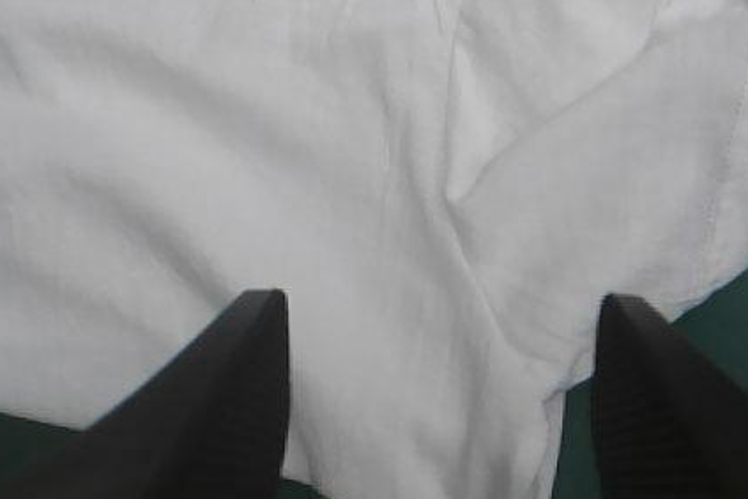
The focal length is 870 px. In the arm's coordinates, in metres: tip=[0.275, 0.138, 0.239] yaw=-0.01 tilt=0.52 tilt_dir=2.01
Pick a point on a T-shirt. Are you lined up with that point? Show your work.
T-shirt: pixel (221, 62)
Spot straight below the gripper: (547, 284)
Offset right in the image ≈ -0.108 m
Offset up in the image ≈ 0.069 m
Image right, in the arm's axes = (cos(yaw), sin(yaw)) = (cos(-0.01), sin(-0.01)) = (1.000, -0.010)
Image up, in the arm's axes = (-sin(yaw), cos(yaw)) = (0.010, 1.000)
Move = offset right * image right + offset up * image up = -0.108 * (1.000, -0.010) + 0.069 * (0.010, 1.000) = (-0.107, 0.070) m
Target = tip + move = (0.275, 0.138) + (-0.107, 0.070) = (0.168, 0.208) m
Distance to move = sqrt((-0.107)^2 + 0.070^2) = 0.128 m
Lined up (within 0.02 m)? 0.128 >= 0.02, so no
